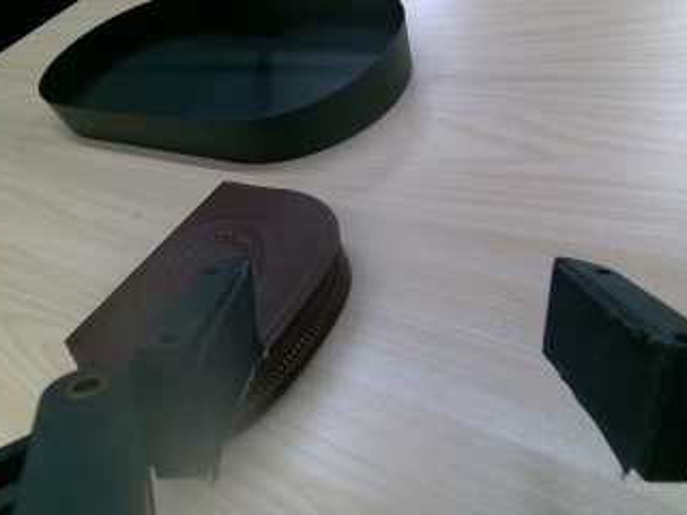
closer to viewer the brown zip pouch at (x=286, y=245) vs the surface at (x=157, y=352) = The surface at (x=157, y=352)
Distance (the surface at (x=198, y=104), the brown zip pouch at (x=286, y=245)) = 194 mm
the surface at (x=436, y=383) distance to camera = 161 mm
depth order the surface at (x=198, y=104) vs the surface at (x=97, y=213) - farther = The surface at (x=198, y=104)
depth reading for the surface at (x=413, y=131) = 249 mm
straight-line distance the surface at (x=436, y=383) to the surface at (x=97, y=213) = 224 mm
